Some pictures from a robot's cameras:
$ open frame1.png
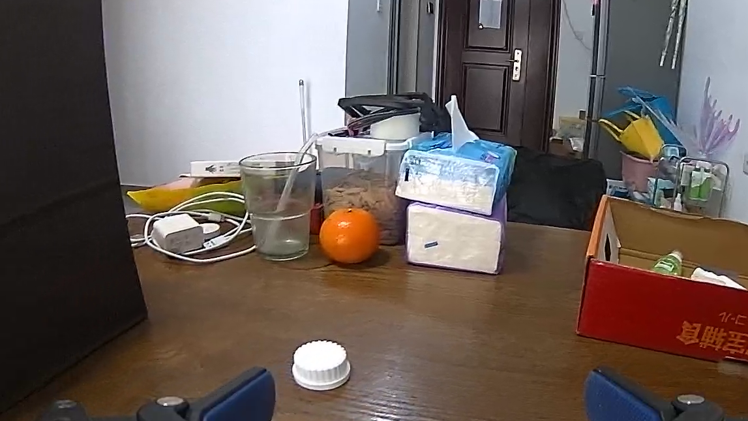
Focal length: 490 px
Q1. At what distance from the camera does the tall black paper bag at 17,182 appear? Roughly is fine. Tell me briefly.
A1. 25 cm.

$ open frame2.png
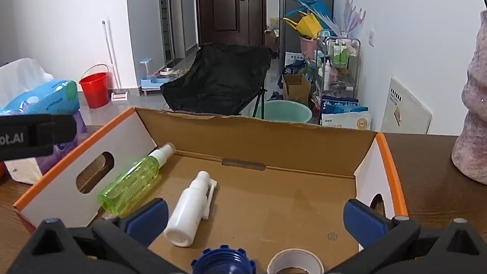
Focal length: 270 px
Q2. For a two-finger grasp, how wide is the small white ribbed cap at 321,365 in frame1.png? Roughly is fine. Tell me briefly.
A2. Around 4 cm, I'd say.

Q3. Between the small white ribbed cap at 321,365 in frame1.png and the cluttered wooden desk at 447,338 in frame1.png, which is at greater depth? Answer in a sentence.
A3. My answer is the cluttered wooden desk.

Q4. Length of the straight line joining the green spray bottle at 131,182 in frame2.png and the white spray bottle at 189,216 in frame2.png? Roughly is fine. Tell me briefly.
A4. Approximately 9 cm.

